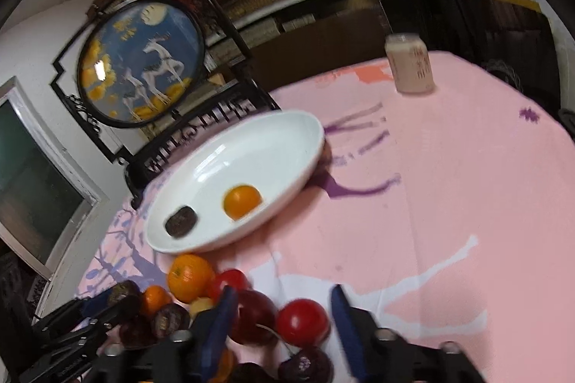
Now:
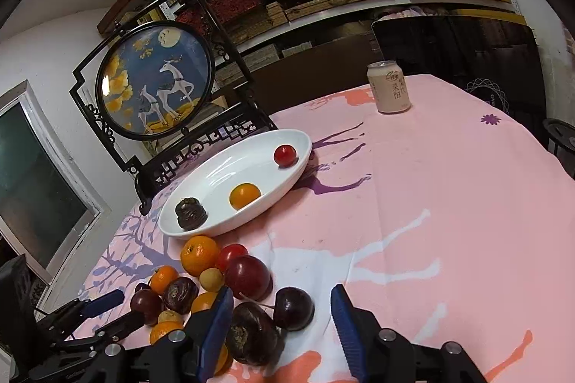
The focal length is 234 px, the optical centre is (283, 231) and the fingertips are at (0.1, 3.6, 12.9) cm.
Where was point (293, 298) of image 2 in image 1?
[307, 365]
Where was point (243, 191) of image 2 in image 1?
[239, 196]
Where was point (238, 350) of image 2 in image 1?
out of view
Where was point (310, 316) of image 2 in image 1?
out of view
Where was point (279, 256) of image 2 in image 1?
[287, 287]
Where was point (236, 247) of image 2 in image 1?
[232, 274]
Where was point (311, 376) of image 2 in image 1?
out of view
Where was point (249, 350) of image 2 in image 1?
out of view
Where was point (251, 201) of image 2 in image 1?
[250, 210]
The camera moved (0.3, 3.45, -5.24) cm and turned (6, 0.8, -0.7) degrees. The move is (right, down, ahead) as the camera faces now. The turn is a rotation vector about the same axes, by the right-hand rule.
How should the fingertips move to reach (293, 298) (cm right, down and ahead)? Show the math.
Match in image 1: (307, 365)
Lens distortion: too large to triangulate
Depth ~ 15.0 cm
Right of the camera = (x - centre x) * depth / focal length = (293 - 283) * 15.0 / 234 = 0.6 cm
Down from the camera = (y - centre y) * depth / focal length = (298 - 231) * 15.0 / 234 = 4.3 cm
Offset = (right, down, depth) - fingertips = (0.6, 4.3, 15.0) - (0.1, 3.6, 12.9) = (0.5, 0.7, 2.1) cm
If I closed now, would that point be between the fingertips? no
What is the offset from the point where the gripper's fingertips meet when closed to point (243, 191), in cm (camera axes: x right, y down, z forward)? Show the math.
Match in image 1: (239, 196)
Lens distortion: small
Without the rotation = (239, 196) rotated by (-6, -0.8, 0.7) degrees = (236, 220)
Disparity in y = 220 - 191 = 29 px
Pixels from centre = 220 - 231 = -11 px
Depth = (focal length * move down - pixels from centre * move ahead) / disparity = (234 * 3.45 - (-11) * (-5.24)) / 29 = (807.3 - 57.64) / 29 = 749.66 / 29 = 25.9 cm
Right of the camera ~ -4.5 cm
Down from the camera ~ -4.6 cm
Offset = (right, down, depth) - fingertips = (-4.5, -4.6, 25.9) - (0.1, 3.6, 12.9) = (-4.6, -8.2, 13.0) cm
If I closed now, would that point be between the fingertips? no
